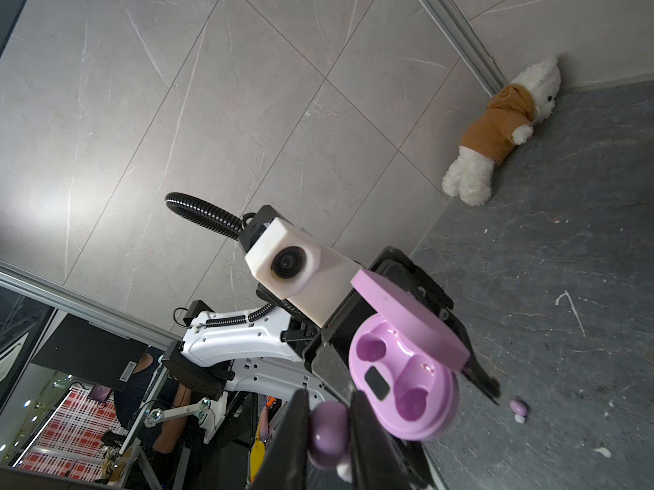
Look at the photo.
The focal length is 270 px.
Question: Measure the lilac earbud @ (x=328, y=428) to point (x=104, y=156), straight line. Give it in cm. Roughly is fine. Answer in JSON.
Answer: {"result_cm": 74}

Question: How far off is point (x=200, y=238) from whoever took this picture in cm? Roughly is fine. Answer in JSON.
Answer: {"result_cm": 69}

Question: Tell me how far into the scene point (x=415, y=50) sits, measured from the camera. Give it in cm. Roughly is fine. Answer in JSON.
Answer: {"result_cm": 67}

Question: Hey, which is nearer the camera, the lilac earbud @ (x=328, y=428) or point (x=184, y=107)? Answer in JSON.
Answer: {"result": "lilac earbud @ (x=328, y=428)"}

